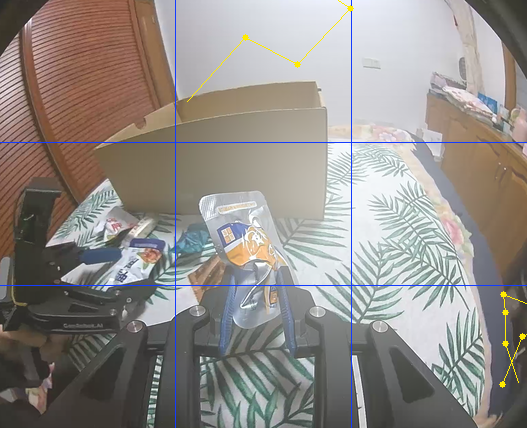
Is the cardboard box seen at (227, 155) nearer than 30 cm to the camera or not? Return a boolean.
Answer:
true
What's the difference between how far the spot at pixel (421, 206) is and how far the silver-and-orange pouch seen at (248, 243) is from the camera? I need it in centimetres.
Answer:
10.1
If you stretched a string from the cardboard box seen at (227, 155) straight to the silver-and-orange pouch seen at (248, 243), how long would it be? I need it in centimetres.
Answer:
10.7
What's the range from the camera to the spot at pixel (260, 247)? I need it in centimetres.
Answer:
12.0
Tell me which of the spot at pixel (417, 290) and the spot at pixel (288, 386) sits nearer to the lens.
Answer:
spot at pixel (288, 386)
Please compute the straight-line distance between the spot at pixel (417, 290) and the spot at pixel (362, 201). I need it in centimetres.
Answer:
13.3
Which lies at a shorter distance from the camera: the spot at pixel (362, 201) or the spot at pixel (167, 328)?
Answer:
spot at pixel (167, 328)
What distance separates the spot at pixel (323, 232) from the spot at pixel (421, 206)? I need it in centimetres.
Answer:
14.7
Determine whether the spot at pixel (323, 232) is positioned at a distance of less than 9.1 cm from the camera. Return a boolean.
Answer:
false
